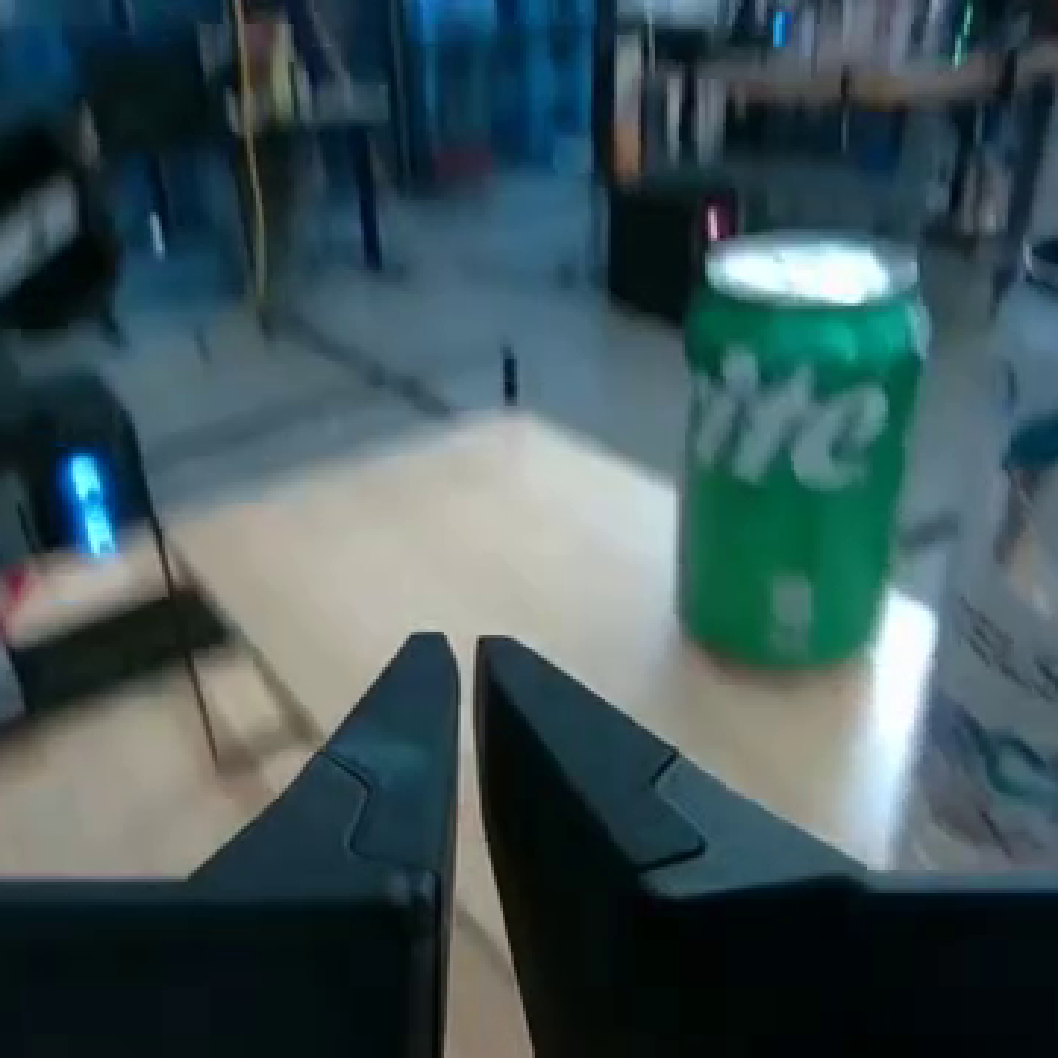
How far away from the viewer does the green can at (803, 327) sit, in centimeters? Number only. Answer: 24.3
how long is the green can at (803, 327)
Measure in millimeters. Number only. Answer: 127
